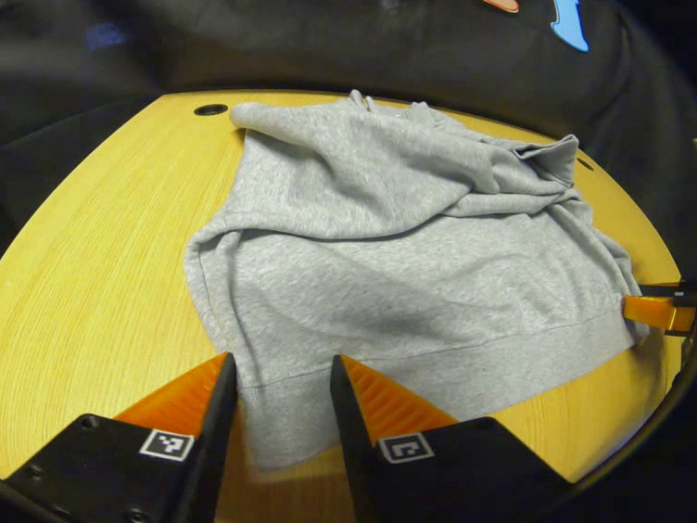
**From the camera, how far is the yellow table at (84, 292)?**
13.7 centimetres

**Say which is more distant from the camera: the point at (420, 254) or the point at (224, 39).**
the point at (224, 39)

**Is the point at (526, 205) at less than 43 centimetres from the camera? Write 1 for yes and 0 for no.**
1

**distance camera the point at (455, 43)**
38.8 centimetres

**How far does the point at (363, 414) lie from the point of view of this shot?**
9.3 centimetres

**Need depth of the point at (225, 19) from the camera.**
28.4 centimetres

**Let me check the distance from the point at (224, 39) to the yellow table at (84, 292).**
47.4 centimetres

